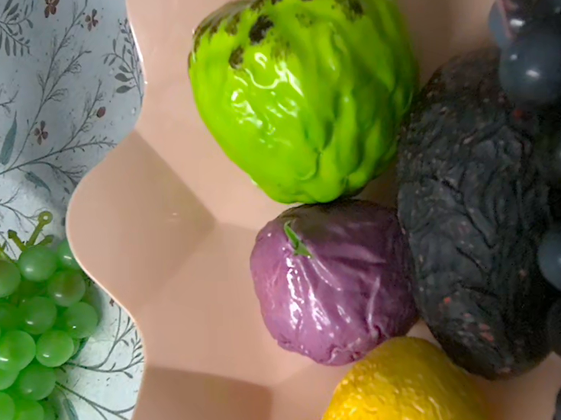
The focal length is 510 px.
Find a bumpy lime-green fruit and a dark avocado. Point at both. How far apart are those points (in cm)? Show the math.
Bumpy lime-green fruit: pixel (304, 87), depth ≈ 14.2 cm
Dark avocado: pixel (465, 213), depth ≈ 13.8 cm
Offset across the image ≈ 5.4 cm
Depth offset = 14.2 - 13.8 = 0.4 cm
Total distance = sqrt(offset across the image^2 + depth offset^2) = sqrt(5.4^2 + 0.4^2) = 5.4 cm
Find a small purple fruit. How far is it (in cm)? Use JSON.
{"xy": [330, 284], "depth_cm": 15.5}
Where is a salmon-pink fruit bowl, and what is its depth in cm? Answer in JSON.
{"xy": [190, 213], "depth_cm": 20.9}
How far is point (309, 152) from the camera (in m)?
0.153
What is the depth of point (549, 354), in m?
0.147
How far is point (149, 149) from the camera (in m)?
0.206
